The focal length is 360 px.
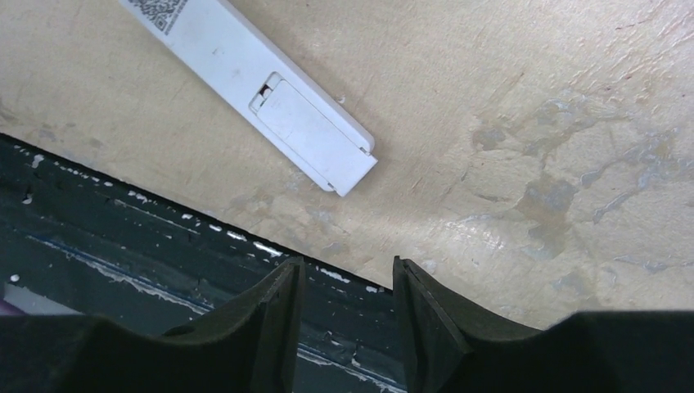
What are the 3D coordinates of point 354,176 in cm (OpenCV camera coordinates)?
(0.1, -1.3, 18.0)

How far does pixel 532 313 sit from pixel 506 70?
5.43 inches

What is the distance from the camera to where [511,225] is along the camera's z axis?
194 millimetres

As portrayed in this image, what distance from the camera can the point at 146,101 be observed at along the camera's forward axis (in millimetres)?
211

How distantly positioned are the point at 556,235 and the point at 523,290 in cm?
3.7

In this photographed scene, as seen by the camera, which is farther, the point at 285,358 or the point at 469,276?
the point at 469,276

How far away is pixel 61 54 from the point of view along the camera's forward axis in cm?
21.1

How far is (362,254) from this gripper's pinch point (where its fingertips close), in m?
0.068

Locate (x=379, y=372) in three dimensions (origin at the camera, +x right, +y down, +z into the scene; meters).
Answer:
(0.017, 0.112, 0.233)

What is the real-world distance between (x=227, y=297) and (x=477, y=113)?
192 mm

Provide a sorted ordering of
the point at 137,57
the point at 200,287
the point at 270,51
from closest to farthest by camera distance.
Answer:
the point at 270,51 < the point at 137,57 < the point at 200,287

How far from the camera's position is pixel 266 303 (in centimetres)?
9.3

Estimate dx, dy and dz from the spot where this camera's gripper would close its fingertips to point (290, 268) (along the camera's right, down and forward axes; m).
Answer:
(-0.021, -0.002, -0.019)

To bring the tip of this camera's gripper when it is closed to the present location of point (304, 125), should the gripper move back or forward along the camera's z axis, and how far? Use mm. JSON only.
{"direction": "forward", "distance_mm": 29}

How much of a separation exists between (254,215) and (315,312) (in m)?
0.074

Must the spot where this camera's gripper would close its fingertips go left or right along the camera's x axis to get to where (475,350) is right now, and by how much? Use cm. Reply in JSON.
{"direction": "right", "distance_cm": 2.3}

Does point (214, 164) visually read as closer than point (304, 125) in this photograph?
No

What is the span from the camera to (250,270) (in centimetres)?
23.0

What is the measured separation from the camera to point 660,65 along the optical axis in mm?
161

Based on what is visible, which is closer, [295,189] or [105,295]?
[295,189]

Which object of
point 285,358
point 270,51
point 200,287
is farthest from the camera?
point 200,287

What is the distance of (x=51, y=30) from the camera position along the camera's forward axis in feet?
0.682

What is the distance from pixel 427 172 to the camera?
194 mm

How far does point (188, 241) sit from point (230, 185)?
0.167 ft

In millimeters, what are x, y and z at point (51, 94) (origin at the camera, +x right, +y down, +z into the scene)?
(-191, -67, 221)

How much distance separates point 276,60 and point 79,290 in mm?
226

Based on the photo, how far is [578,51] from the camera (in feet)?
0.540
